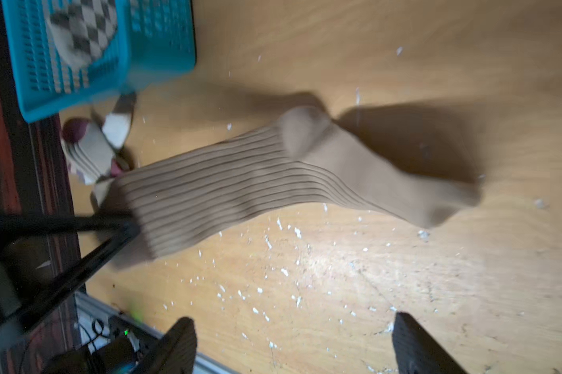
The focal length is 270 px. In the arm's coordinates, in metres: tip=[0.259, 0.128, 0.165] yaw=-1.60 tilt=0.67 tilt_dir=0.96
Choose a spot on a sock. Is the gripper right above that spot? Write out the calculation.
Sock: at (274, 177)
Spot straight below the gripper: (391, 224)
Offset right in the image ≈ -0.090 m
Offset up in the image ≈ 0.035 m
Image right, in the arm's axes = (cos(yaw), sin(yaw)) = (cos(-1.60), sin(-1.60)) = (-0.029, -1.000)
Image up, in the arm's axes = (-sin(yaw), cos(yaw)) = (1.000, -0.029)
Move = offset right * image right + offset up * image up = -0.090 * (-0.029, -1.000) + 0.035 * (1.000, -0.029) = (0.038, 0.089) m
Target = tip + move = (0.259, 0.128) + (0.038, 0.089) = (0.297, 0.217) m
Length of the move = sqrt(0.038^2 + 0.089^2) = 0.097 m
Lined up (within 0.02 m)? 0.097 >= 0.02, so no
